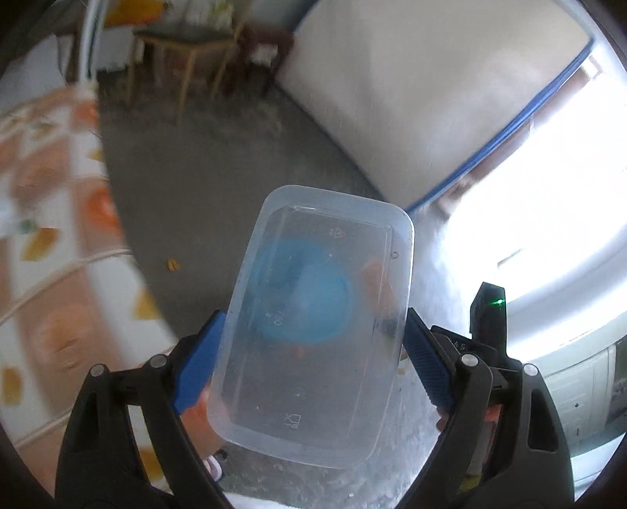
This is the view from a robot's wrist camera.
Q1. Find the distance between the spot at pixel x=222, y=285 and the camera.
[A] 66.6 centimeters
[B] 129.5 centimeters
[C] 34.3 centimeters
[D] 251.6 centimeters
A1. A

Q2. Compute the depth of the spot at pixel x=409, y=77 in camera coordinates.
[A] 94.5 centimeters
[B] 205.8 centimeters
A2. A

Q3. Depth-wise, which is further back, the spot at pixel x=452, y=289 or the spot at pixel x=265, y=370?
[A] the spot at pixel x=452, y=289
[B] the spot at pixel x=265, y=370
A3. A

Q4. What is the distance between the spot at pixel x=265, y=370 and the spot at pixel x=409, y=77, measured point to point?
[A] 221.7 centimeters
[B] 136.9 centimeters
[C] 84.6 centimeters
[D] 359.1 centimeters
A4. B

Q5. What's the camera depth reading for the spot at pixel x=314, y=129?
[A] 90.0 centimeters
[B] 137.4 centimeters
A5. B

